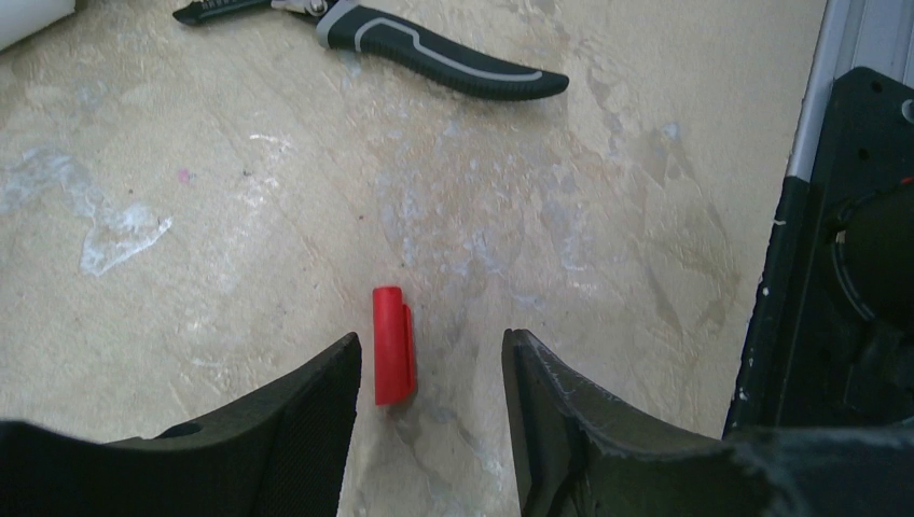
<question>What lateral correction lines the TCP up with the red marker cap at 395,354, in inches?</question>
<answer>0.7 inches left.</answer>
